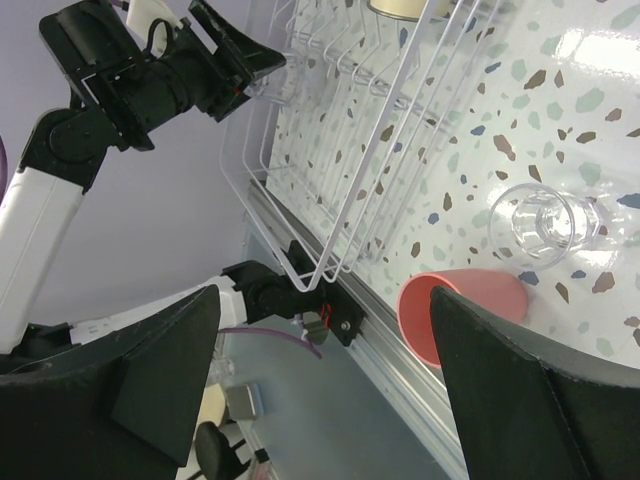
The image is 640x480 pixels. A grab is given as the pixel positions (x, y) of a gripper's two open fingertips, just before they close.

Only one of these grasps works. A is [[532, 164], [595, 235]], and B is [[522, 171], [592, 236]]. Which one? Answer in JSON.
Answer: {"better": "B", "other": "slips"}

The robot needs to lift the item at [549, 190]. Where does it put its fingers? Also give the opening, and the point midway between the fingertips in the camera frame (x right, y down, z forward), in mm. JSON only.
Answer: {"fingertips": [[523, 174], [590, 236]], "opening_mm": 76, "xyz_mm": [191, -36, 327]}

